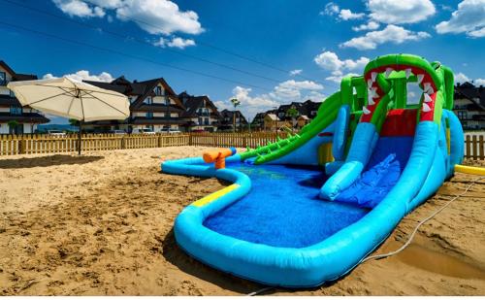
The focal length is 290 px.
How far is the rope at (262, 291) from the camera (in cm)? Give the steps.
Edge pixels: (247, 296), (272, 287)
True span ≈ 27.2 cm
Apparent span = √((272 − 247)² + (296 − 287)²) = 27 px
Distance = focal length × true span ÷ apparent span = 290 × 27.2 ÷ 27 = 292.1 cm
